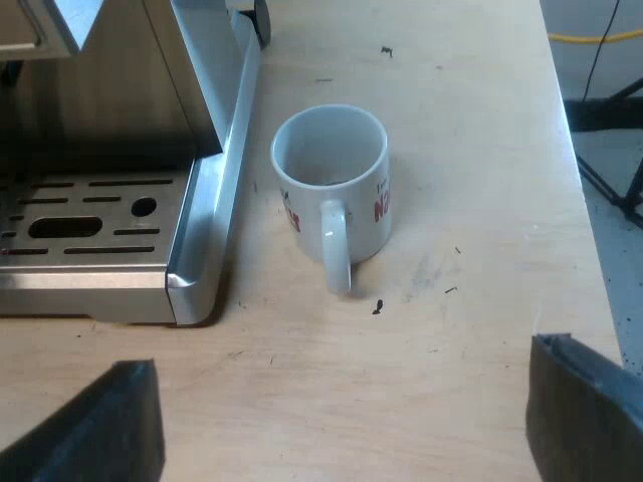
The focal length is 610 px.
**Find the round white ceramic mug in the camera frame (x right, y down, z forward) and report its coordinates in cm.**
[-0.1, -7.7, 46.7]

